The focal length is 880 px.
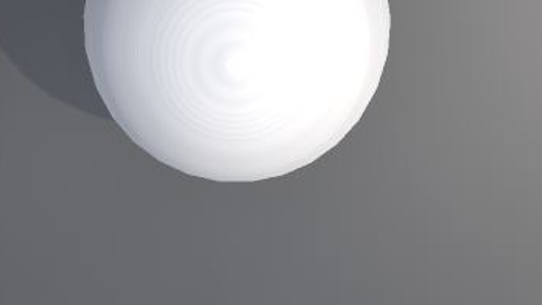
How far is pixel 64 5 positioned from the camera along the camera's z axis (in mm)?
226

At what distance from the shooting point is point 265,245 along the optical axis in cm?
24.9

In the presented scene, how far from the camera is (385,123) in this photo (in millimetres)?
238

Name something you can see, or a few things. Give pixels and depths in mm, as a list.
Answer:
- ball (237, 41): 163 mm

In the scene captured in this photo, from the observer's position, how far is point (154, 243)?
0.25 metres

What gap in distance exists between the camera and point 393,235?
0.817 feet

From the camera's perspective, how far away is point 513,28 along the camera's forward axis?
231 millimetres

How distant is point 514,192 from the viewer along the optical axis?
0.806 feet

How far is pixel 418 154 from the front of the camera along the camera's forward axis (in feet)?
0.79
